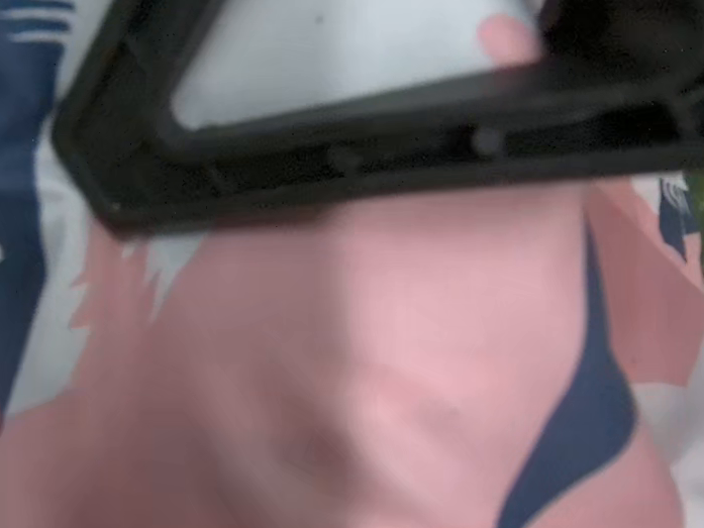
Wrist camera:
Could you estimate how far the spot at pixel (110,31) is from the camera in inches? Answer in a sentence.
The estimated depth of the spot at pixel (110,31) from the camera is 3.2 inches.
Estimate the distance from the camera to the spot at pixel (538,21). Answer in inches. Answer in a sentence.
Measured from the camera, the spot at pixel (538,21) is 3.1 inches away.
Guess how far the spot at pixel (436,60) is from the lens. Answer in inches. Answer in a sentence.
From the viewpoint of this photo, the spot at pixel (436,60) is 3.0 inches away.
Tell me how far into the scene the spot at pixel (298,39) sits, measured from the camera. Answer in inches. Answer in a sentence.
By my estimate, the spot at pixel (298,39) is 3.0 inches from the camera.
